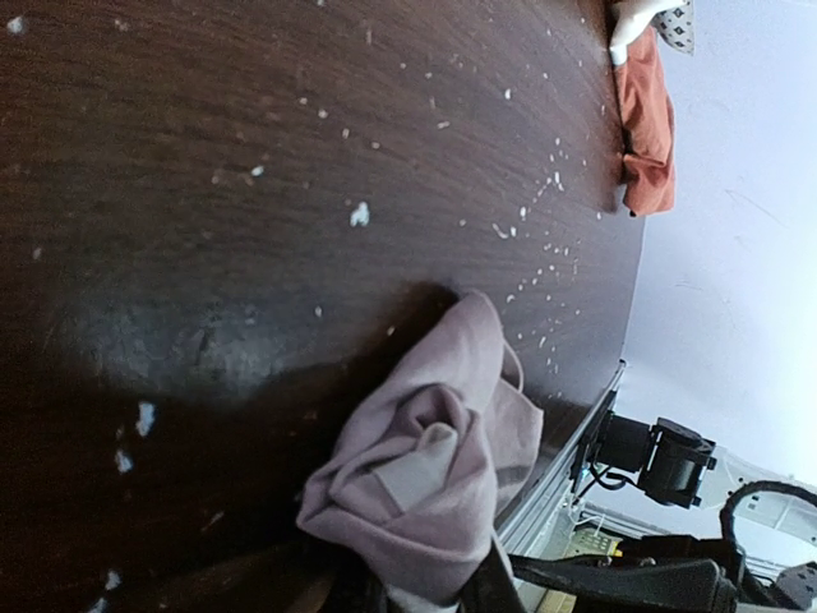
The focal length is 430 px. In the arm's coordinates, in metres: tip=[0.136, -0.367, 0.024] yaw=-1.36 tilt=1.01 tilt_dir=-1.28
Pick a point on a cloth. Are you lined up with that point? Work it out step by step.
Cloth: pixel (438, 450)
Going straight down, the gripper lands at: (369, 511)
Offset right in the picture ≈ -0.005 m (measured in the arm's xy plane; from this camera angle, the point appears right of the landing spot)
Offset up in the picture ≈ 0.034 m
Picture right, in the arm's axes = (cos(yaw), sin(yaw)) = (cos(-1.36), sin(-1.36)) = (0.209, -0.978)
Picture up, in the arm's axes = (-sin(yaw), cos(yaw)) = (0.978, 0.209)
Move = offset right × picture right + offset up × picture up = -0.005 × (0.209, -0.978) + 0.034 × (0.978, 0.209) = (0.032, 0.012) m
Target = tip + move = (0.136, -0.367) + (0.032, 0.012) = (0.168, -0.355) m
Length of the move = √(0.032² + 0.012²) = 0.034 m
Lined up (within 0.02 m)? 0.034 ≥ 0.02, so no
